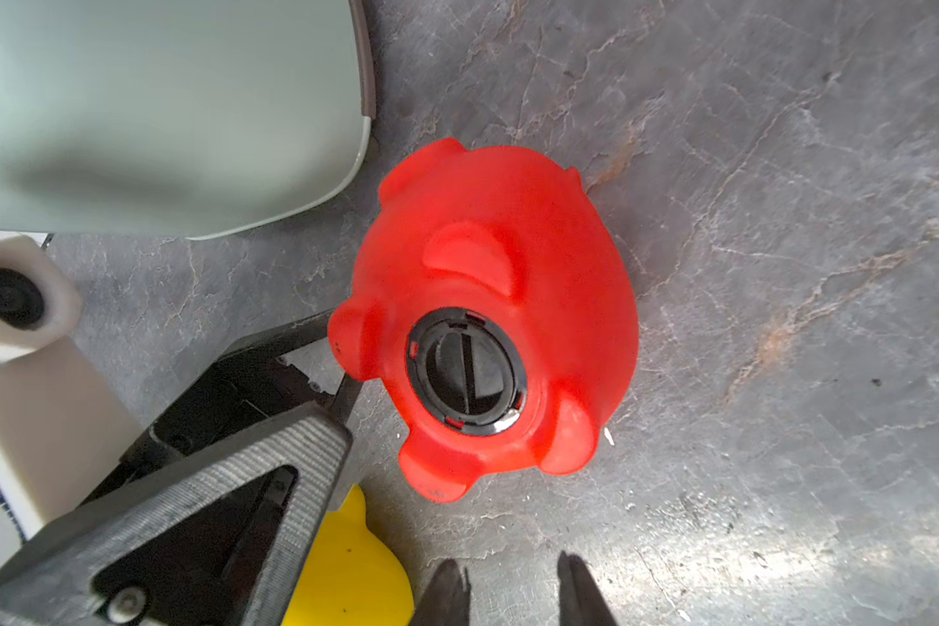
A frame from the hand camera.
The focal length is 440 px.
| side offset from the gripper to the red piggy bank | Left 7 mm |
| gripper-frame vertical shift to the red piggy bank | Up 32 mm |
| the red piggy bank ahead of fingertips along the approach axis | 56 mm |
